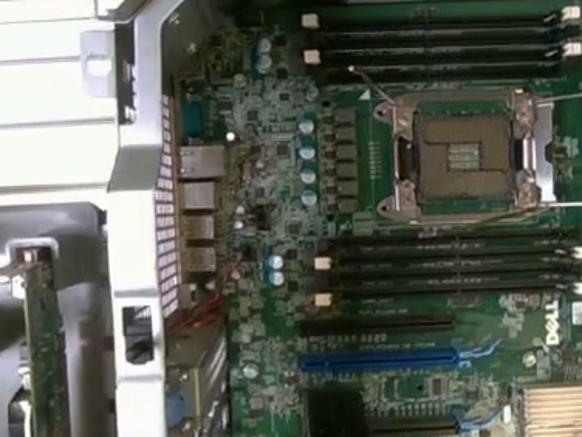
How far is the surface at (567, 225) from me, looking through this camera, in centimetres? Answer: 35.8
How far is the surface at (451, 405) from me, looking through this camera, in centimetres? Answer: 36.1
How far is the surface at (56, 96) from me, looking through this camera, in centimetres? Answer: 38.0
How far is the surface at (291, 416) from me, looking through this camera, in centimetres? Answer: 36.0
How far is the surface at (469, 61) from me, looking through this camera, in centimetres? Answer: 35.6
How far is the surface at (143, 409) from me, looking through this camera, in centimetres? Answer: 20.7
